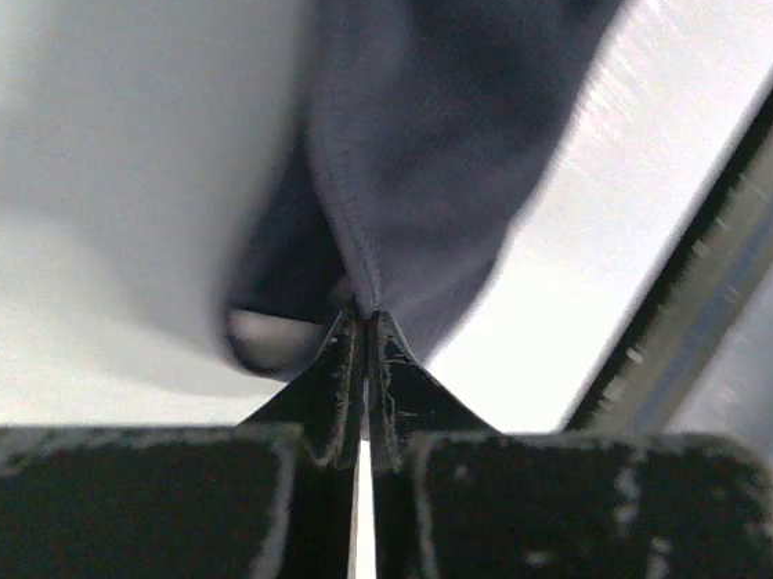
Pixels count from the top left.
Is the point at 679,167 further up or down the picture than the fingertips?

Up.

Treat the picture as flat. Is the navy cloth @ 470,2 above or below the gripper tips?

Above.

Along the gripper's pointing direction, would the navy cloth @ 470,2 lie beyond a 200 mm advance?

No.

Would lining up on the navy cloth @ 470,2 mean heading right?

Yes.

